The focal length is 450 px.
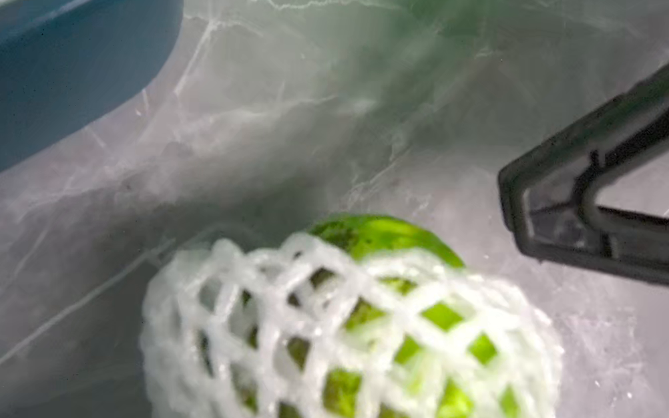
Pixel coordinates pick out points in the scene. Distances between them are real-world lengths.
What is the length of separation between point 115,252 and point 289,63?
82 millimetres

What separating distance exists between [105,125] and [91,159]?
0.01 meters

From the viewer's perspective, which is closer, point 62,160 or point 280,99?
point 62,160

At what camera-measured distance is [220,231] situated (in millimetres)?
141

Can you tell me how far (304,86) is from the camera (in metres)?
0.16

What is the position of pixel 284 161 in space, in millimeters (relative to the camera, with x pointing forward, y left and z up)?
(152, 17, 14)

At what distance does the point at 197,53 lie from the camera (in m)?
0.15

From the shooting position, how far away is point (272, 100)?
0.16 metres

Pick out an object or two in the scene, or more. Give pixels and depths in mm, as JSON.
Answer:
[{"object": "dark tub", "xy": [7, 55], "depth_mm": 78}]

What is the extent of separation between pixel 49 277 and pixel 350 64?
11.6 centimetres

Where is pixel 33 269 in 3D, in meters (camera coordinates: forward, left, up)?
(0.126, 0.083, -0.016)

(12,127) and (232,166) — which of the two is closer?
(12,127)

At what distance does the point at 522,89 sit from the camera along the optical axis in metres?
0.19

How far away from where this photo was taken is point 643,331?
0.17 meters

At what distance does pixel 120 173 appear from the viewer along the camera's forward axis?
0.451 ft

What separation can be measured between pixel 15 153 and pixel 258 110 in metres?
0.07

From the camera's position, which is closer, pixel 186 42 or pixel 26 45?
pixel 26 45

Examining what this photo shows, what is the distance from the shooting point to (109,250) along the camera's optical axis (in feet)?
0.43
